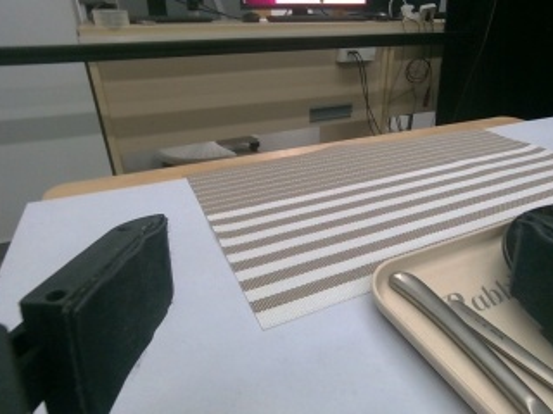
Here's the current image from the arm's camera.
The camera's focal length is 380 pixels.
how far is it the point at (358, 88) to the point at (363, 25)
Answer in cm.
Looks like 26.3cm.
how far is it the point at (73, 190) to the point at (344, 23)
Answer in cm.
Looks like 139.1cm.
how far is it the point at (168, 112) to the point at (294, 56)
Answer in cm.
Looks like 53.1cm.
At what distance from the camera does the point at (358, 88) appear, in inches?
Around 64.1in.
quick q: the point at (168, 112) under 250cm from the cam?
Yes
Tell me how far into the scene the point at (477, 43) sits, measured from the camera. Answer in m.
About 1.321m from the camera.
